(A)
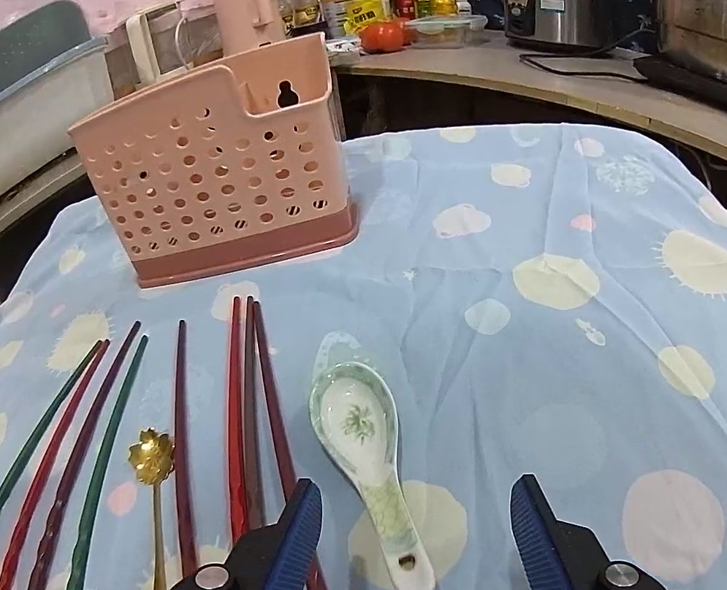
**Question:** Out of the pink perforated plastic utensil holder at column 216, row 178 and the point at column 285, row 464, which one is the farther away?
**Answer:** The pink perforated plastic utensil holder at column 216, row 178.

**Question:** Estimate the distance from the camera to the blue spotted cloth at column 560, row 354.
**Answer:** 20.3 cm.

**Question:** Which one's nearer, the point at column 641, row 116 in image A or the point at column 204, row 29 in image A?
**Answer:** The point at column 641, row 116 in image A.

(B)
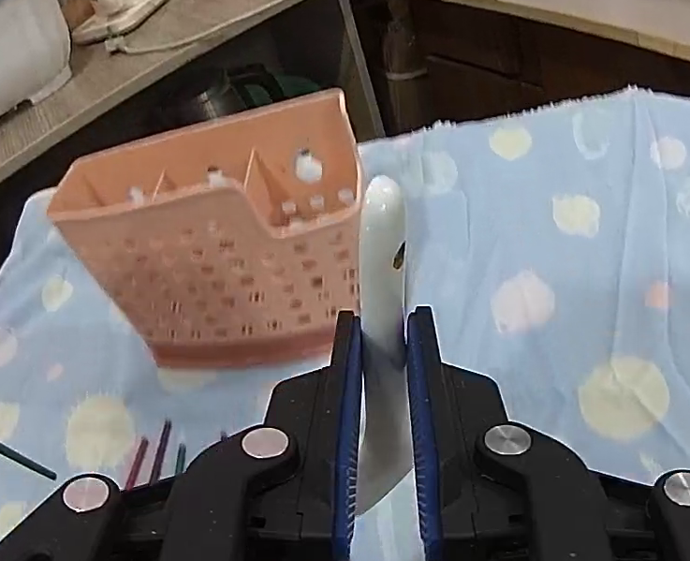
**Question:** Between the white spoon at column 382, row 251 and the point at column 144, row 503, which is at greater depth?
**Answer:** The white spoon at column 382, row 251.

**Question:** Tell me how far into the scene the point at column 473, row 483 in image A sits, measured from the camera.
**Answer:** 16.4 cm.

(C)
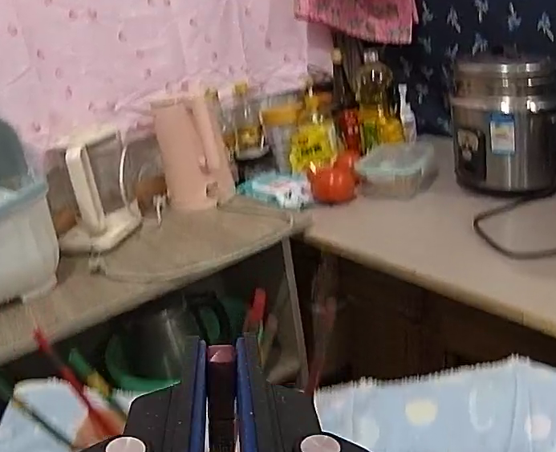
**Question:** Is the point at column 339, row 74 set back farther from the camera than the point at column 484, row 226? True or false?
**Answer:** True.

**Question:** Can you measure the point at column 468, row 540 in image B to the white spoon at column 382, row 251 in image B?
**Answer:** 5.6 cm.

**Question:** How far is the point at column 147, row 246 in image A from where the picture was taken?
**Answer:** 32.2 cm.

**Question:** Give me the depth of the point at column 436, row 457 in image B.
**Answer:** 8.1 cm.

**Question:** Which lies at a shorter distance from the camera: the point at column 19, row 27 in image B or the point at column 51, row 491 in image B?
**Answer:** The point at column 51, row 491 in image B.

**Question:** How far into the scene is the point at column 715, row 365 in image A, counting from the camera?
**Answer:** 17.5 cm.

